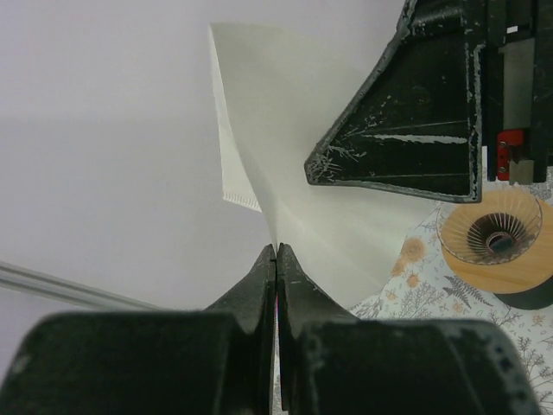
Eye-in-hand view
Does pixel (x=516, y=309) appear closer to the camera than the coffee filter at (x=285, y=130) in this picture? No
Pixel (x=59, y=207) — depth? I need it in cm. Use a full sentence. The distance between the lens and pixel (x=59, y=207) is 58.1 cm.
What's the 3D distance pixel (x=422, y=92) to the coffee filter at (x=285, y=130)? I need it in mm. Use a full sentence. The vector from pixel (x=422, y=92) to the coffee filter at (x=285, y=130) has a length of 70 mm.
